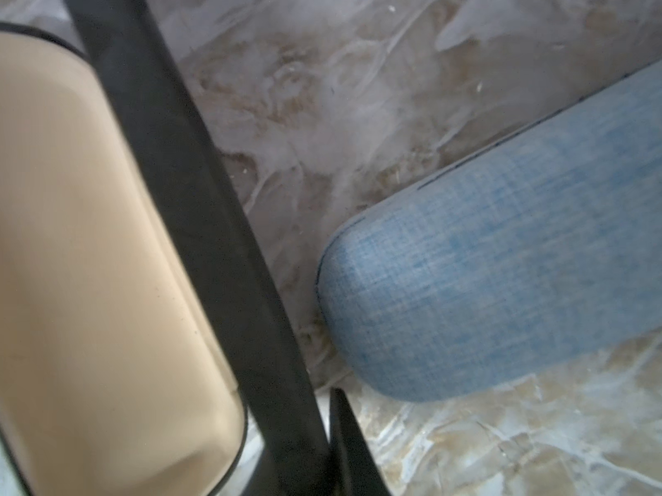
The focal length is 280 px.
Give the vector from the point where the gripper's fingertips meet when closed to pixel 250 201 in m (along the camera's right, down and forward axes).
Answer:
(-0.027, -0.068, 0.013)

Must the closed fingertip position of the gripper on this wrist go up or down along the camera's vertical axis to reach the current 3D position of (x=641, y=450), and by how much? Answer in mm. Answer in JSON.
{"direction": "down", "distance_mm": 28}

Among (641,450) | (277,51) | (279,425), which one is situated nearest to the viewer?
(279,425)

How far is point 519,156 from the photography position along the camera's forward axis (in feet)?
0.25

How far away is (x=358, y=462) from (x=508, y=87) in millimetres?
121

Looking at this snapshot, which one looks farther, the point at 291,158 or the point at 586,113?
the point at 291,158

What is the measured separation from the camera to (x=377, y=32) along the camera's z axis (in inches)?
3.94

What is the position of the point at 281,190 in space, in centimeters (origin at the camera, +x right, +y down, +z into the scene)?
(-2.0, -2.1, 10.8)

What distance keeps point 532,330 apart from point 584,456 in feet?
0.31

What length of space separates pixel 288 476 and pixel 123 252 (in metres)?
0.10

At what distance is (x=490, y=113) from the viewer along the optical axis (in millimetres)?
104

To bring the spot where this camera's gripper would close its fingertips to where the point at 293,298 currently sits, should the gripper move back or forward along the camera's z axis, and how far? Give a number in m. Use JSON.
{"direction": "forward", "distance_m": 0.019}

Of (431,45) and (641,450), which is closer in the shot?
(431,45)

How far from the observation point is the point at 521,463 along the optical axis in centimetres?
12.5

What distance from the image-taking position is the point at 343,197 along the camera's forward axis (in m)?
0.11

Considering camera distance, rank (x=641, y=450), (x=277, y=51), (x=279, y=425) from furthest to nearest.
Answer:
(x=641, y=450) > (x=277, y=51) > (x=279, y=425)

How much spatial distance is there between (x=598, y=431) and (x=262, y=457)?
0.464ft

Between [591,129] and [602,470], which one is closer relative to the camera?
[591,129]

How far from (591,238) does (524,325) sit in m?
0.03

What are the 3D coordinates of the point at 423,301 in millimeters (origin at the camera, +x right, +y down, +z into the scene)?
(25, 14, 78)

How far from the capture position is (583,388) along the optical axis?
0.12 m

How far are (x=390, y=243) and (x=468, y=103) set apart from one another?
0.207 feet

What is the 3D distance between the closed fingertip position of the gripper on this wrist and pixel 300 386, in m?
0.03

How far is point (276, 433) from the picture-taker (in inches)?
2.68

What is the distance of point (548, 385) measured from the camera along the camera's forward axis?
0.393 ft

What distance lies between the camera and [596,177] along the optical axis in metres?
0.07

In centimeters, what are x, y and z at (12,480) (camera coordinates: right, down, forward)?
(-15.6, 10.6, 12.8)
